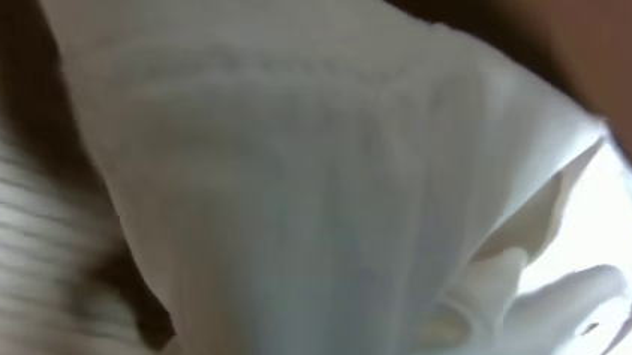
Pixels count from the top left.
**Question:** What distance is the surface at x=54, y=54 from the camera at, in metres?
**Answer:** 0.111

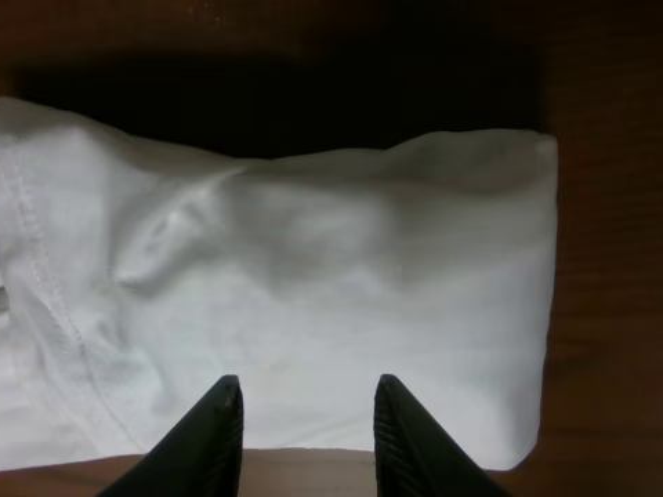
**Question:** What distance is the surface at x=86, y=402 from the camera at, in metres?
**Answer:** 0.167

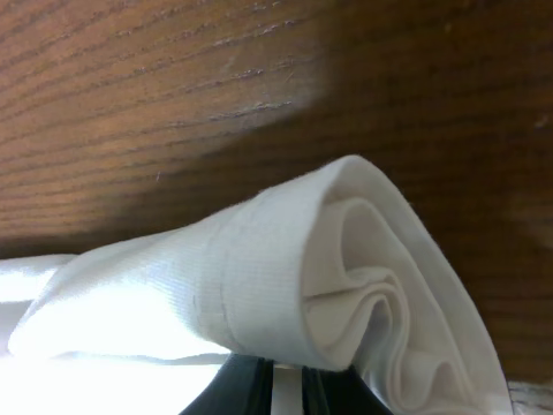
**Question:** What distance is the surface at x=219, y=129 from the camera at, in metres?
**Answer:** 0.080

